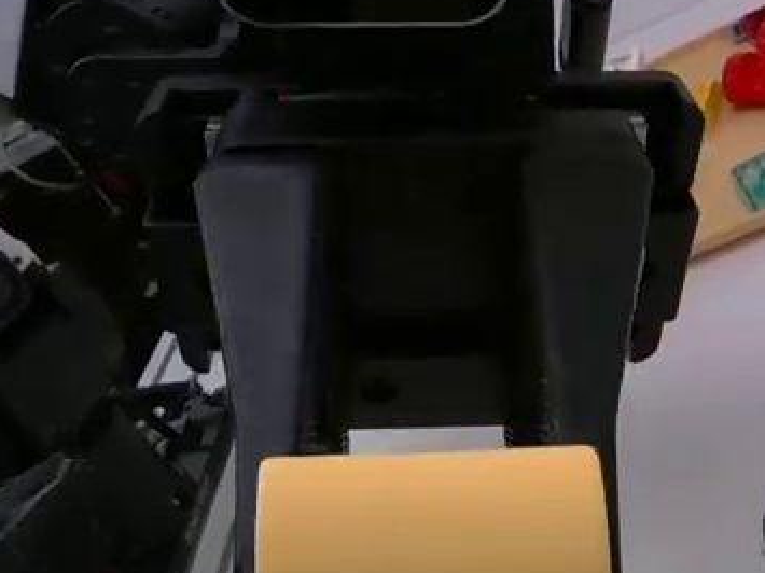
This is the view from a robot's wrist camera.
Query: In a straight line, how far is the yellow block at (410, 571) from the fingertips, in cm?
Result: 2.4 centimeters.
